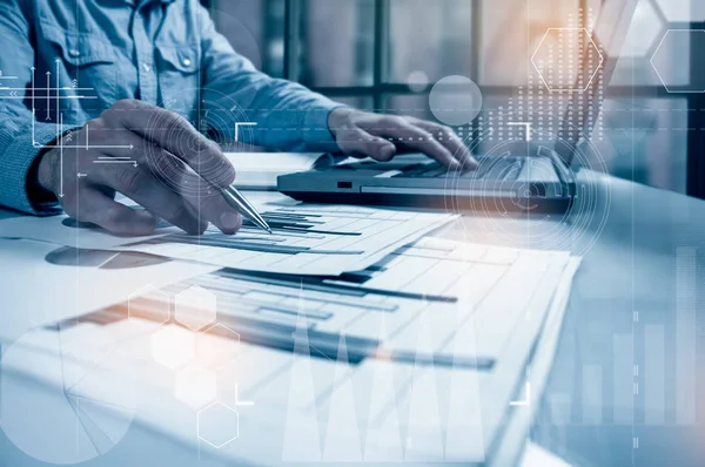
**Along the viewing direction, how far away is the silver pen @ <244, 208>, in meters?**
0.628 m.

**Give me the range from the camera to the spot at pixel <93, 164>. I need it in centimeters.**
63.1 cm.

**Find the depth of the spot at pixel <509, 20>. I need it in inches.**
25.8 in.

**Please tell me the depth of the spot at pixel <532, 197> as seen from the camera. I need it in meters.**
0.656 m.

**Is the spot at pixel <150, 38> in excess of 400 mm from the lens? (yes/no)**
Yes.

